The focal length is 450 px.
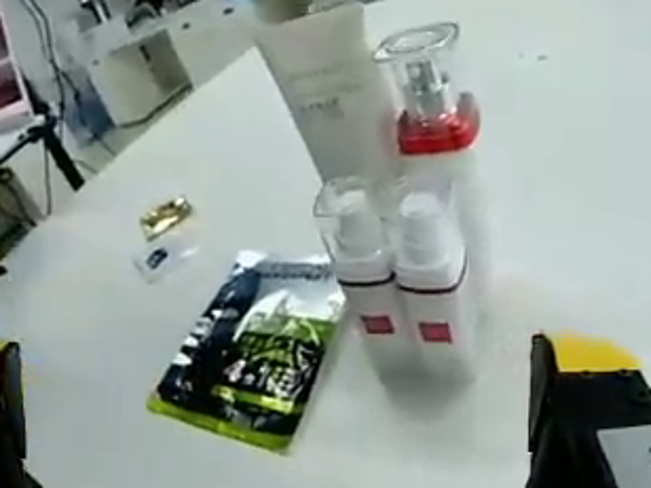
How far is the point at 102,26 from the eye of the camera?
319.8cm

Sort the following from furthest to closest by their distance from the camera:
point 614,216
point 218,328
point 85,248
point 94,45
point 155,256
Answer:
point 94,45
point 85,248
point 155,256
point 218,328
point 614,216

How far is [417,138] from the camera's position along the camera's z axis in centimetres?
19.6

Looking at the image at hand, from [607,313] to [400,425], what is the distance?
0.439 ft

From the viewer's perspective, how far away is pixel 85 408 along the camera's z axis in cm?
29.8

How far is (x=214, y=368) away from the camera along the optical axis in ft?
0.975

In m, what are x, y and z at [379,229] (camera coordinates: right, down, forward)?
(0.023, -0.006, 0.188)

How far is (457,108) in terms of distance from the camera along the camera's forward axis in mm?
192

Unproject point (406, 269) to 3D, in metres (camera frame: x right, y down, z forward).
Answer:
(0.034, 0.011, 0.185)

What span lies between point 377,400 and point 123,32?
3.937m

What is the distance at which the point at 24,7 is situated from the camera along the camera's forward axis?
301.8cm

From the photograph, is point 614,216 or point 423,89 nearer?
point 423,89

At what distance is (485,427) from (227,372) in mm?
169

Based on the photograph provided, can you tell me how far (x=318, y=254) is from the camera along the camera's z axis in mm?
364

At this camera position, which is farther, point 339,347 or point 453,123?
point 339,347

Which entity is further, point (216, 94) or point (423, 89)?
point (216, 94)

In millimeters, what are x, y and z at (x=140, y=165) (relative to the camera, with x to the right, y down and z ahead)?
(-297, -119, 669)

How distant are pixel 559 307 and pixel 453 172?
12.1 centimetres

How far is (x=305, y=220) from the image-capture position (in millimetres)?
405

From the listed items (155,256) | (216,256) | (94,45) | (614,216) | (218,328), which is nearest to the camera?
(614,216)

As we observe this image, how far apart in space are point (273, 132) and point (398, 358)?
427 mm

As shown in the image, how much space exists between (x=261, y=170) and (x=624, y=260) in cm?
39.6

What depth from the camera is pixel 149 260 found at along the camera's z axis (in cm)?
44.0
